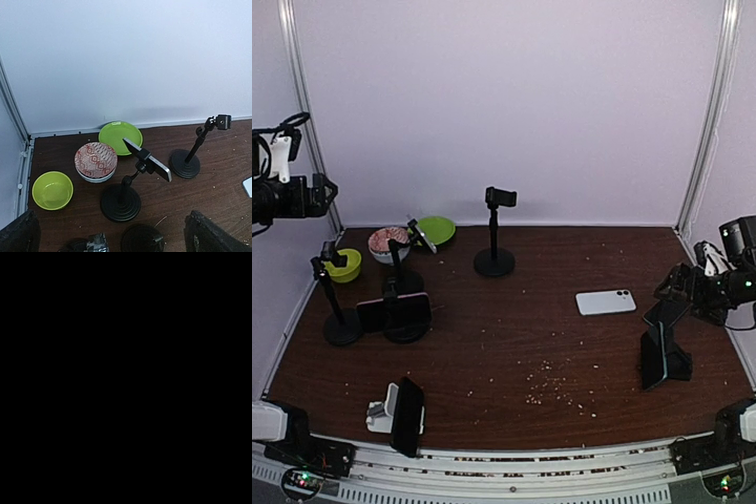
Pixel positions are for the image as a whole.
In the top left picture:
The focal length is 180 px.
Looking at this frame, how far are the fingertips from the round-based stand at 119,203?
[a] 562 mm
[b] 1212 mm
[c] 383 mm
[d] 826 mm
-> c
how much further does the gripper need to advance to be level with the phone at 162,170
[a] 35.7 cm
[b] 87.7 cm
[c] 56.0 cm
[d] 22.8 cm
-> d
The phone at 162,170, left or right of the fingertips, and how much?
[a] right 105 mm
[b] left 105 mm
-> a
